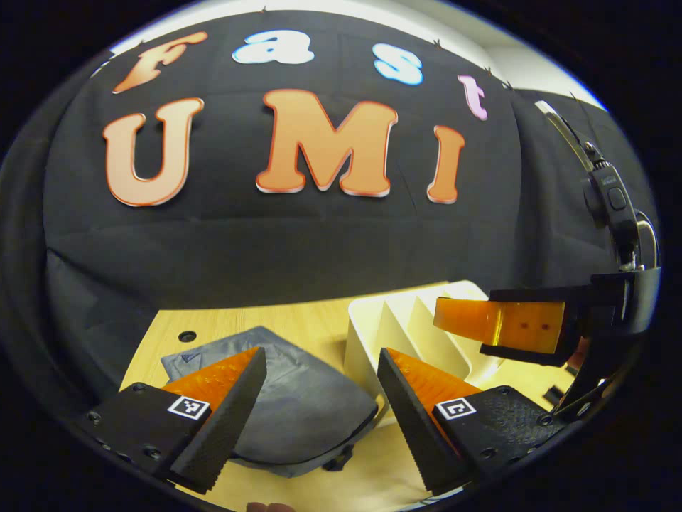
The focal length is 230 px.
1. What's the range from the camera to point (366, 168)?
The estimated depth of point (366, 168) from the camera is 0.59 m.
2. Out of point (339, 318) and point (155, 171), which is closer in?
Looking at point (339, 318) and point (155, 171), the camera sits closer to point (155, 171).
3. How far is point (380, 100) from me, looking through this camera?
Measured from the camera, point (380, 100) is 0.49 m away.
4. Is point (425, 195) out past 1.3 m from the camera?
no
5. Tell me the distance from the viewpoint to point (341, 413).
Seen from the camera, point (341, 413) lies at a depth of 0.31 m.
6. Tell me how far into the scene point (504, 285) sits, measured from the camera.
The estimated depth of point (504, 285) from the camera is 1.11 m.
